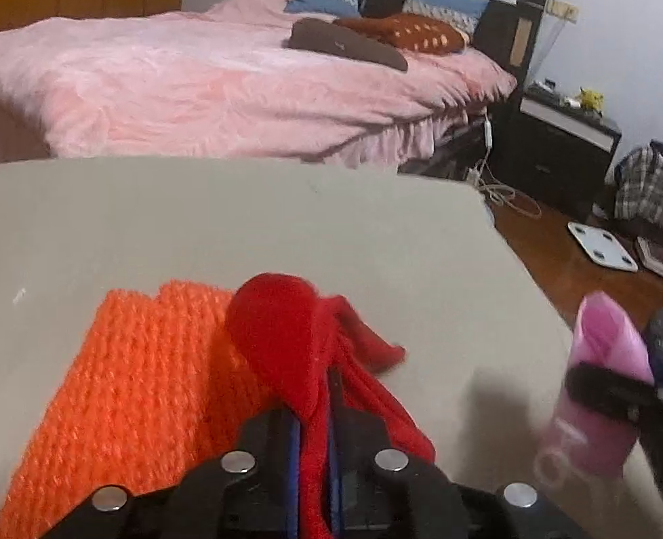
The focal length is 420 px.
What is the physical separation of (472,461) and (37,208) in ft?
1.148

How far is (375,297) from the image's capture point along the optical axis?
0.841ft

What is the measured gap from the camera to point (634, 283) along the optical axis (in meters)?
1.308

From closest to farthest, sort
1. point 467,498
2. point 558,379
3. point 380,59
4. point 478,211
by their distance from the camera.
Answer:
1. point 467,498
2. point 558,379
3. point 478,211
4. point 380,59

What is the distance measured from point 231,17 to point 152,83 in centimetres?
179.0

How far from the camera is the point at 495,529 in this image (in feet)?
0.203

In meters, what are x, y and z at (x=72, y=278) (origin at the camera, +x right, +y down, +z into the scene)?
(-0.160, 0.005, 0.221)

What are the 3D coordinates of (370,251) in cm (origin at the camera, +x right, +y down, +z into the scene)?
(2.8, -1.3, 29.6)

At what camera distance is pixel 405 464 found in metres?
0.076

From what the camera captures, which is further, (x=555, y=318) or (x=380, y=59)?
(x=380, y=59)

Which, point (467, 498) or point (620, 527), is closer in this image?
point (467, 498)

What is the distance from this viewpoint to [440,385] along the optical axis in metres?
0.207

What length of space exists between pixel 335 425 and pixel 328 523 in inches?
0.97

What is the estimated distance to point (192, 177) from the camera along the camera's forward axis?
13.52 inches

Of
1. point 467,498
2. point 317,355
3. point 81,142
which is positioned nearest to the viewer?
point 467,498

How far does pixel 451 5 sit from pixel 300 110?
157.5 cm

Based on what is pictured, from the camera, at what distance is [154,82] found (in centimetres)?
52.4

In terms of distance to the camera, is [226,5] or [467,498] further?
[226,5]

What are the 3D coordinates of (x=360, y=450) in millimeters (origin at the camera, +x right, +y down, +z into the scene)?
(6, 39, 83)

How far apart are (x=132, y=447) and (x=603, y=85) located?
7.334 feet

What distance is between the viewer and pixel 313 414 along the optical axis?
0.096 m

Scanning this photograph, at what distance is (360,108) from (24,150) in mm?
653

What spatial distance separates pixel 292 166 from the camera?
0.388 meters
